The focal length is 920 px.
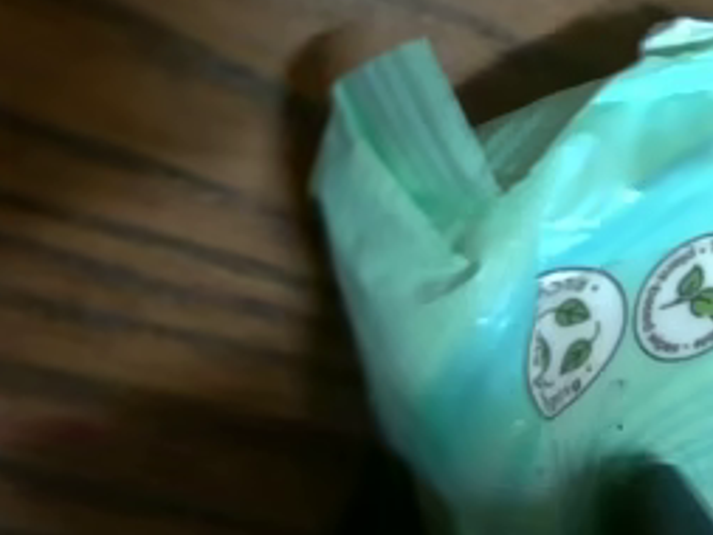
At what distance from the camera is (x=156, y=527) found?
9.8 cm

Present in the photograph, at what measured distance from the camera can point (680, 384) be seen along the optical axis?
3.18 inches

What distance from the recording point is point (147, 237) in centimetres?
8.7

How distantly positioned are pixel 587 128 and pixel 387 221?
0.063 feet

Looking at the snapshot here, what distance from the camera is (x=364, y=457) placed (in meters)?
0.102

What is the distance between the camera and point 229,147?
0.283 ft

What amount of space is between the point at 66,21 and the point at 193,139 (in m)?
0.014

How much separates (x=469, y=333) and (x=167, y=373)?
30 mm

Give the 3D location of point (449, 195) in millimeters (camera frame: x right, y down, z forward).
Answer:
(8, -6, 78)

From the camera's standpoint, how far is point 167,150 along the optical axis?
0.085m

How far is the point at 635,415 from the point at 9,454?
0.056 meters

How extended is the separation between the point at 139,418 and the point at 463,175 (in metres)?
0.039

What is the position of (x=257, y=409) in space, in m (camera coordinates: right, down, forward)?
(-0.009, 0.014, 0.096)

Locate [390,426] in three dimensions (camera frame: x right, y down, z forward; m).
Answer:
(0.003, 0.014, 0.087)

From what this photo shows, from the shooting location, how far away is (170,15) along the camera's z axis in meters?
0.081

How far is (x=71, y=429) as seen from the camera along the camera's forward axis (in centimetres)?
9.2

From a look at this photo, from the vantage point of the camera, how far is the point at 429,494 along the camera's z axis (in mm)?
85
